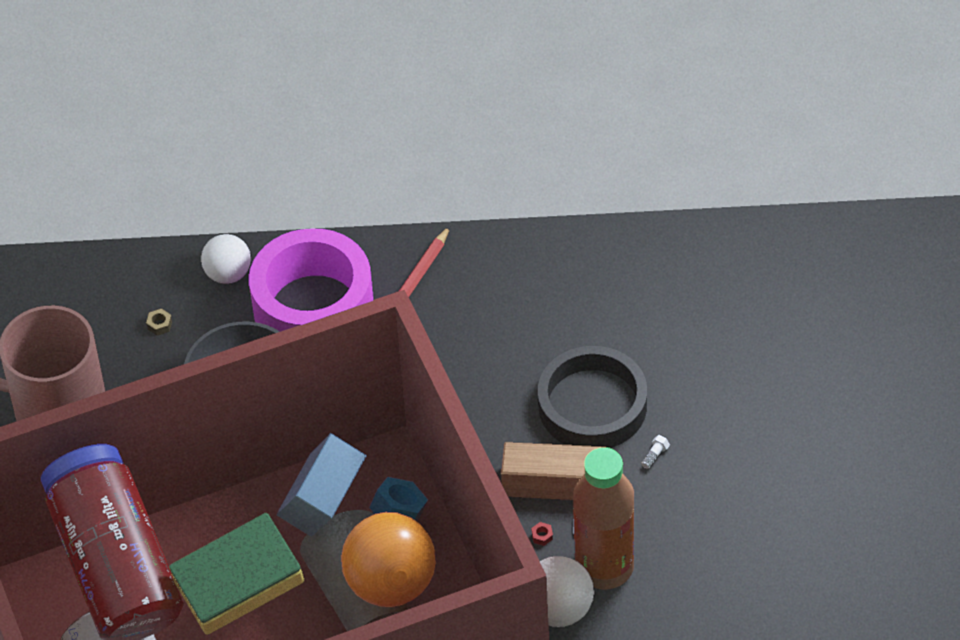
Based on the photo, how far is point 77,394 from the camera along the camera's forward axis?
9.441 feet

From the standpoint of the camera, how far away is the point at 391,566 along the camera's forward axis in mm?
2696

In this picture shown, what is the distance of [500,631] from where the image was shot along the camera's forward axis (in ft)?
8.762

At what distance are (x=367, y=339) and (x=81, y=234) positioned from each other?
4.243 ft

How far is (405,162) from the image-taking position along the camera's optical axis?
13.434 ft

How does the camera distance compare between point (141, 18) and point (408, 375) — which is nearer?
point (408, 375)

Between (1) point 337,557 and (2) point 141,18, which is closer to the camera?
(1) point 337,557

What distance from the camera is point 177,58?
4207mm

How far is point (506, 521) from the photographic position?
8.745 ft

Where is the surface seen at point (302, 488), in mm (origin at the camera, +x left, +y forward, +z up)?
(141, 2739, -134)

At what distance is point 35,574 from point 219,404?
216 mm

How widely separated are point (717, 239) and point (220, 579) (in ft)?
2.017

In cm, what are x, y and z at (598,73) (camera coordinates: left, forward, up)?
(-14.3, 416.8, 29.8)

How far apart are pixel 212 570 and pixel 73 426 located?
0.577ft

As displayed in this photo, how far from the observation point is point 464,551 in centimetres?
284.9

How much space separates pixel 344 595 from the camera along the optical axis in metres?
2.763

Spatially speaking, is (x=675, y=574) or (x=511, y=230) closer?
(x=675, y=574)

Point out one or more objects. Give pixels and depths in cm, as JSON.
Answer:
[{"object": "ball", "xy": [566, 590], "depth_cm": 276.5}, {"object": "jar", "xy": [111, 544], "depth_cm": 268.5}]
